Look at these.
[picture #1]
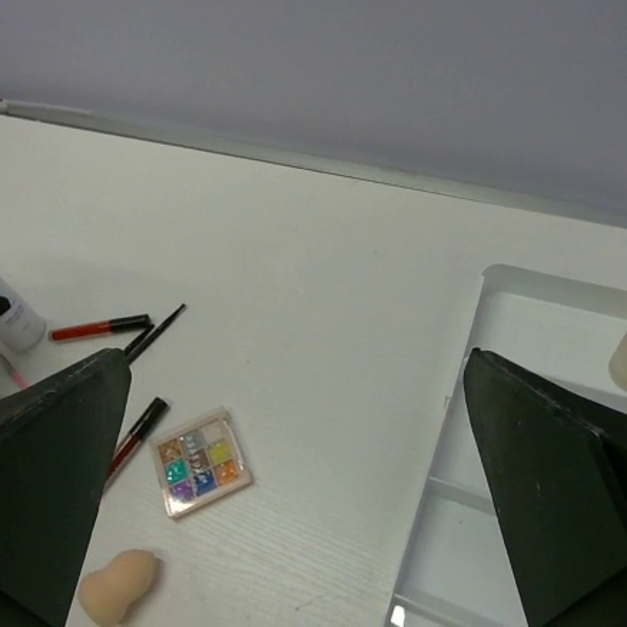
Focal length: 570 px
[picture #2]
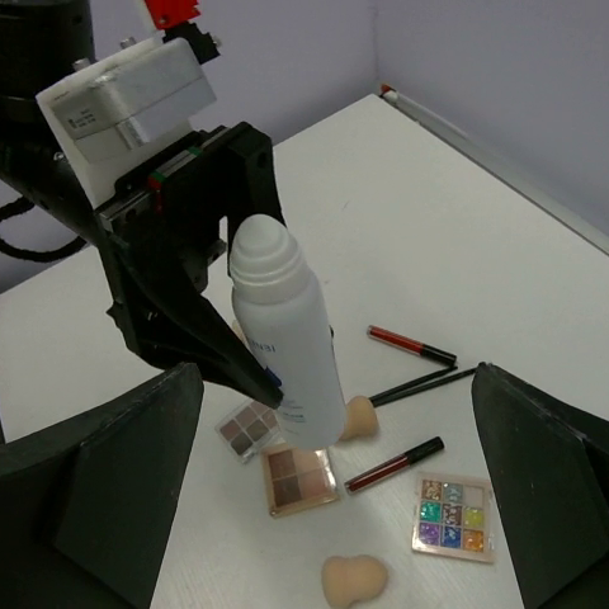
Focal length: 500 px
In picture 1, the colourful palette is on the left.
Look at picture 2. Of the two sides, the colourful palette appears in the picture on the right.
